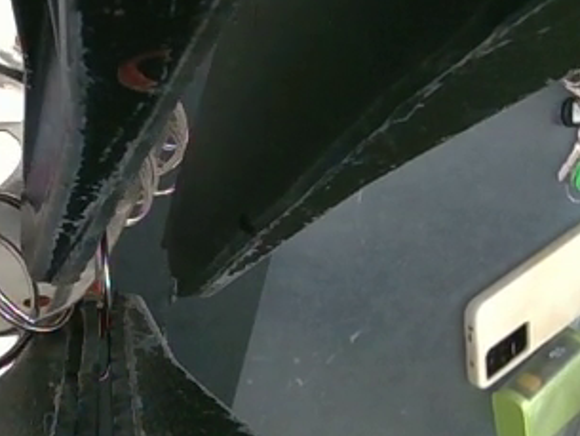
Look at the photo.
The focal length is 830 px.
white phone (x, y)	<537, 299>
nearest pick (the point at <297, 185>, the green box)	The point at <297, 185>.
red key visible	No.
